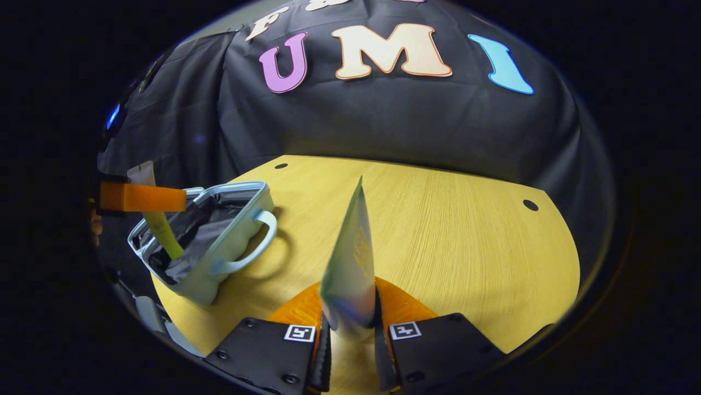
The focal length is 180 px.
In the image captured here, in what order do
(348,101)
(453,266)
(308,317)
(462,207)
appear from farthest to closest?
(348,101) > (462,207) > (453,266) > (308,317)

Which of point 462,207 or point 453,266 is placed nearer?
point 453,266

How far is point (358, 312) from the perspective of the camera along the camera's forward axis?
0.244 feet

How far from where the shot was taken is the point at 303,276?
0.720 ft

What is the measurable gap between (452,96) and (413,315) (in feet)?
1.879

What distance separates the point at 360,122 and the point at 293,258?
503 millimetres

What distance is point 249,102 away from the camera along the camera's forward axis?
2.009ft

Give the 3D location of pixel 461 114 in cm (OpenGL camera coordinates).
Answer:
(32.7, 29.7, -38.0)

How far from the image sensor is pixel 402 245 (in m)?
0.255

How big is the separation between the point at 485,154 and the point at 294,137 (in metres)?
0.726

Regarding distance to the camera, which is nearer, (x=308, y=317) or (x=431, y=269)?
(x=308, y=317)

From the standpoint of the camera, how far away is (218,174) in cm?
81.9

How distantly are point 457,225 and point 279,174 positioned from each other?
0.574m

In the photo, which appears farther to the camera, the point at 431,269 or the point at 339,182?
the point at 339,182

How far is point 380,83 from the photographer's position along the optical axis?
0.417 m

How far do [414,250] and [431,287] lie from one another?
73 millimetres

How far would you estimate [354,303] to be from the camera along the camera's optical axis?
0.074m

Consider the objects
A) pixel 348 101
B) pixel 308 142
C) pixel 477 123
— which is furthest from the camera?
pixel 308 142

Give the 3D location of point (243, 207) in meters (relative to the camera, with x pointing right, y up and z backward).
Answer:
(-0.265, -0.010, -0.370)

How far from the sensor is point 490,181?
405 millimetres

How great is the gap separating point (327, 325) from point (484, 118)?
0.615 metres

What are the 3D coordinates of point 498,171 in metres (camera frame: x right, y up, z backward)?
(0.485, 0.120, -0.420)

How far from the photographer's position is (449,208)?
319 millimetres
